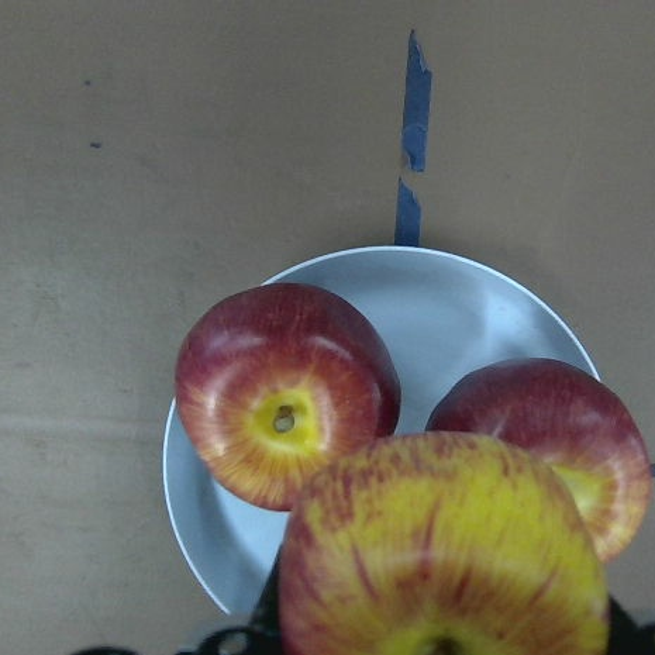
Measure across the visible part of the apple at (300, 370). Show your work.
True span ~ 6.9 cm
Edges: (196, 448), (368, 320)
Span in the image = sqrt((368 - 196)**2 + (448 - 320)**2) = 214 px
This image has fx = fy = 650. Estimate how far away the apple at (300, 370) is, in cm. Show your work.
Depth = focal length * true span / span in the image = 650 * 6.9 / 214 = 21.0 cm
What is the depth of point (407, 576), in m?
0.107
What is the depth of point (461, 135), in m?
0.256
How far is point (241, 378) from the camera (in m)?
0.203
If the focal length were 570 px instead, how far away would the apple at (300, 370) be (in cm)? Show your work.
Depth = focal length * true span / span in the image = 570 * 6.9 / 214 = 18.4 cm
